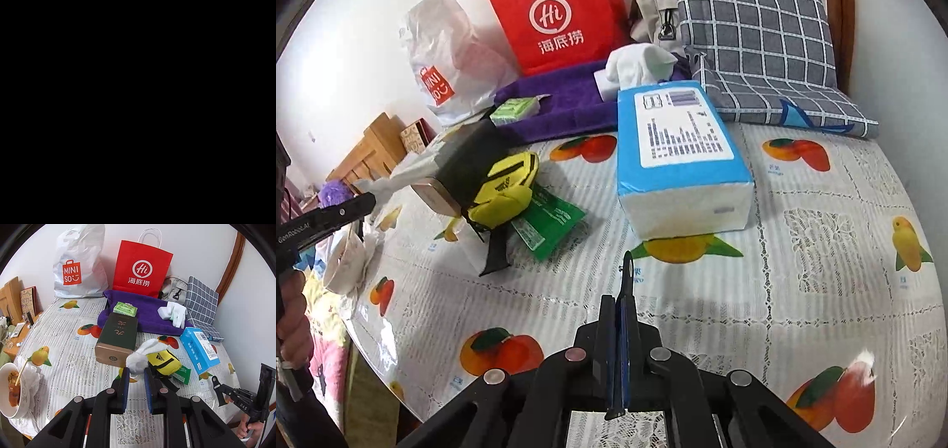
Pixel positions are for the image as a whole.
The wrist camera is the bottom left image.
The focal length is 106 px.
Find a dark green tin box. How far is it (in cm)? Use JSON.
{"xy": [119, 336], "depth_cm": 21.9}
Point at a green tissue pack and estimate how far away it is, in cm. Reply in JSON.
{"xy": [124, 309], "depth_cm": 33.5}
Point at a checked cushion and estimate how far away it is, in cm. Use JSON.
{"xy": [201, 301], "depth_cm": 44.4}
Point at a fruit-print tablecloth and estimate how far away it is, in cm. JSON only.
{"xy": [69, 344], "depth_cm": 24.0}
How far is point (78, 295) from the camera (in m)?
0.364
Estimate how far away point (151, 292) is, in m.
0.463
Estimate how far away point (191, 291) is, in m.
0.407
